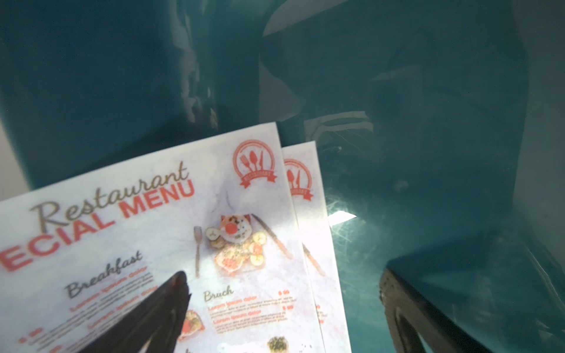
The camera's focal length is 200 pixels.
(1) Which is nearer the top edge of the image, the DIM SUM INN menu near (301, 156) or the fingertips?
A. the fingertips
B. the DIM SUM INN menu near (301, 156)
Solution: B
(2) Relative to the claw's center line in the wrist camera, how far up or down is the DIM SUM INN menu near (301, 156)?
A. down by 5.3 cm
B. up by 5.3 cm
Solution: B
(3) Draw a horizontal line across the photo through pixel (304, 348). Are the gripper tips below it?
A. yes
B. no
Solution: B
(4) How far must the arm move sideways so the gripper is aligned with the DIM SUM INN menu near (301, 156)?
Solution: Right by 0.7 cm
